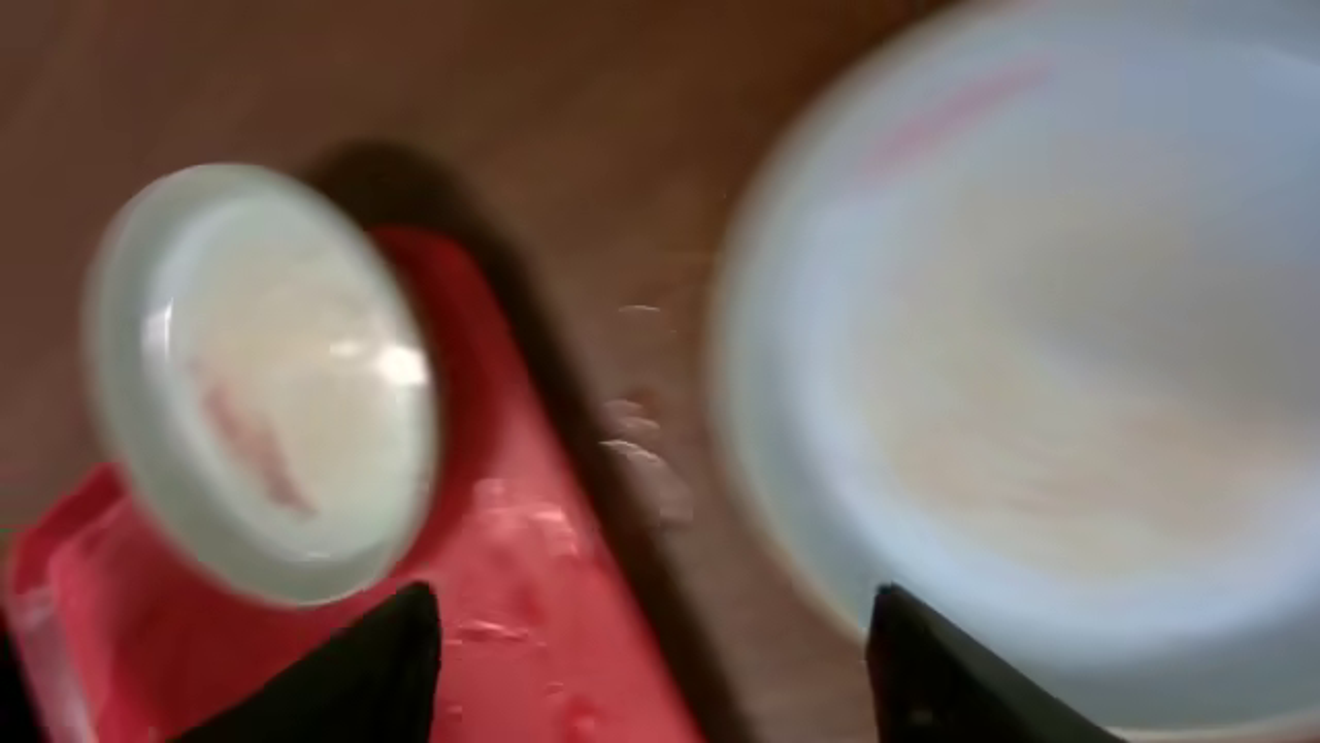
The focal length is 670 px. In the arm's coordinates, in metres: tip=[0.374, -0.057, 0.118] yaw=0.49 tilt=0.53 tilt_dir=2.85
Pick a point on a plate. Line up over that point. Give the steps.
Plate: pixel (258, 382)
Spot straight below the gripper: (808, 456)
Error right in the picture ≈ -0.238 m
Error up in the picture ≈ 0.015 m
Picture right, in the arm's axes = (cos(yaw), sin(yaw)) = (cos(0.49), sin(0.49)) = (0.882, 0.471)
Picture up, in the arm's axes = (-sin(yaw), cos(yaw)) = (-0.471, 0.882)
Move = error right × picture right + error up × picture up = -0.238 × (0.882, 0.471) + 0.015 × (-0.471, 0.882) = (-0.217, -0.099) m
Goal = tip + move = (0.374, -0.057) + (-0.217, -0.099) = (0.157, -0.156) m
Length of the move = √((-0.217)² + (-0.099)²) = 0.239 m
Lined up to begin with (within 0.02 m)? 0.239 ≥ 0.02, so no
